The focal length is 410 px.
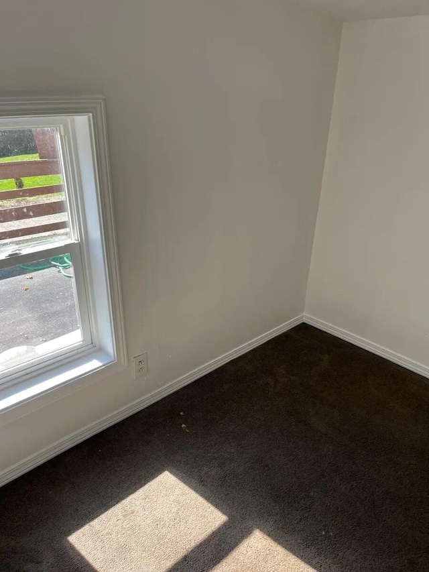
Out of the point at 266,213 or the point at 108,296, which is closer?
the point at 108,296

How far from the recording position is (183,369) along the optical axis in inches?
94.0

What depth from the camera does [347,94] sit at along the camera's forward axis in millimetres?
2463

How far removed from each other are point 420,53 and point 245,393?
2043 mm

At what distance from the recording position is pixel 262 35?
1.98 m

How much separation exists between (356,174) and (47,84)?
186cm

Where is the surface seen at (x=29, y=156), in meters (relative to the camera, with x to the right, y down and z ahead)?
(-0.72, -0.50, 1.58)

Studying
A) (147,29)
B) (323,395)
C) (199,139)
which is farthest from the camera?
(323,395)

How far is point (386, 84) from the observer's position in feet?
7.52

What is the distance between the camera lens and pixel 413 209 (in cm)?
236

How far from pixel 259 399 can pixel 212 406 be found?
278 mm

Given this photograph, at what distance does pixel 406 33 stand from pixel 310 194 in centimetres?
98

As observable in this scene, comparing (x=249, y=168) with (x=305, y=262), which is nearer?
(x=249, y=168)

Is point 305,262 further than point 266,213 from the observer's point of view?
Yes

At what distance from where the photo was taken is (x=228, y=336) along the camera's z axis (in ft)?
8.48

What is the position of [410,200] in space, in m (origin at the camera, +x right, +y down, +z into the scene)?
(1.14, -0.49, 2.37)

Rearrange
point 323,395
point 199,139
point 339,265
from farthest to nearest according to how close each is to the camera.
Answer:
point 339,265 → point 323,395 → point 199,139

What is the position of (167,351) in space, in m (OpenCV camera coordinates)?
(-0.26, 0.36, 2.25)

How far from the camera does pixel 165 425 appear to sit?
212 centimetres

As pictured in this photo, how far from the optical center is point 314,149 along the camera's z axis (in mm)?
2568

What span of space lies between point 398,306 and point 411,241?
1.39 ft

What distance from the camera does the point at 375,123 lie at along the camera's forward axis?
7.87 feet

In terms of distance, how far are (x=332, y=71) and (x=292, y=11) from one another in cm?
49
